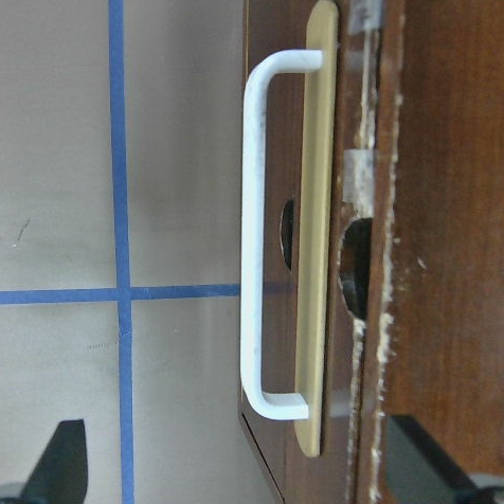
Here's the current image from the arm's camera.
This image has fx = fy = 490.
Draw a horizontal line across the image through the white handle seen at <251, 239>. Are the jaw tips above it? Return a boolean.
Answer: False.
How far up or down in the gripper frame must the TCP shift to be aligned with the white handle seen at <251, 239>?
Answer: Move the gripper 5.6 centimeters up.
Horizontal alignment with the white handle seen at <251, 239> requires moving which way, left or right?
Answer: Right, no doubt.
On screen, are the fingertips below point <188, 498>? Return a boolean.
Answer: False.
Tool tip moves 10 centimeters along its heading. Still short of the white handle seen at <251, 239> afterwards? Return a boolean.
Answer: false
